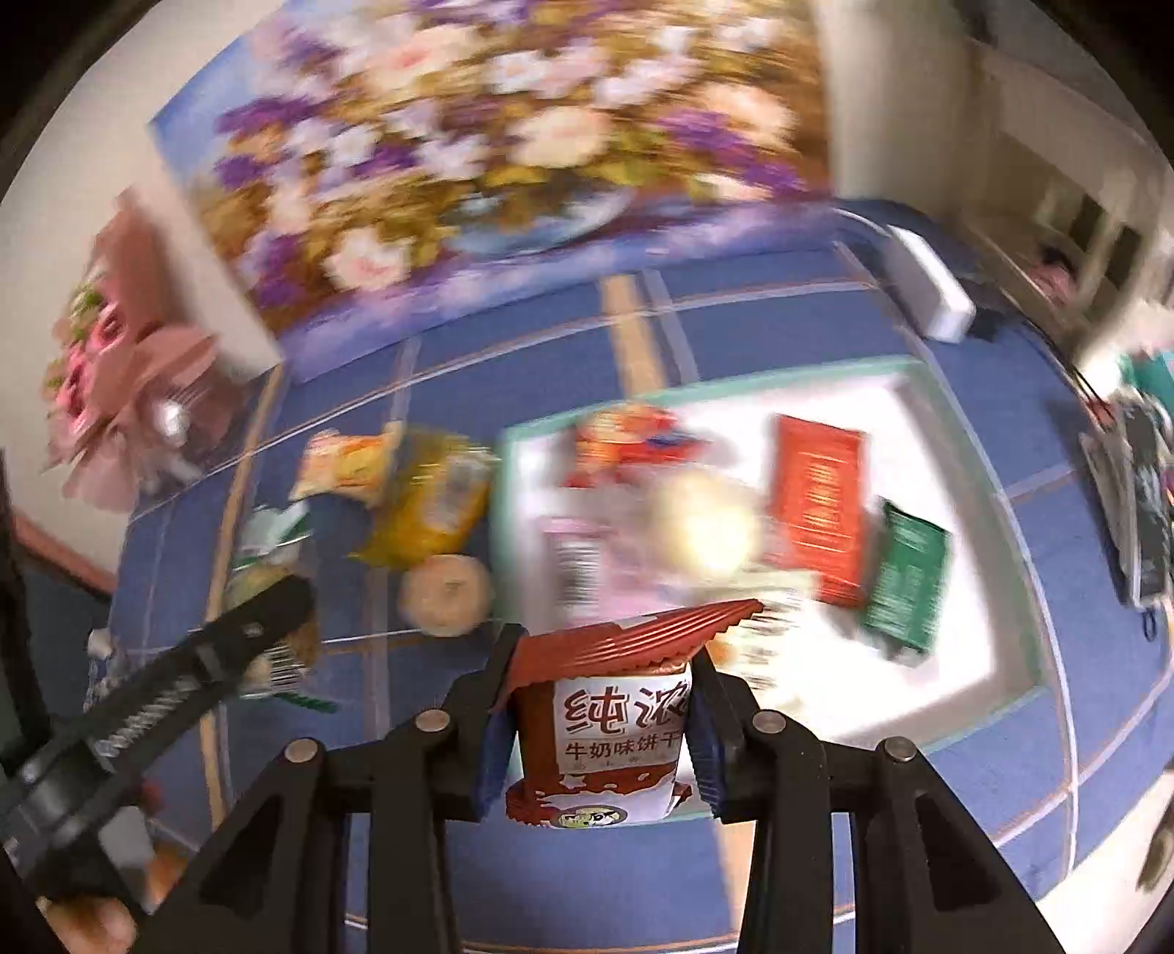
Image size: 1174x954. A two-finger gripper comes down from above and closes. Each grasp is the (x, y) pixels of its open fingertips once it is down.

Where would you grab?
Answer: [[448, 658], [489, 553]]

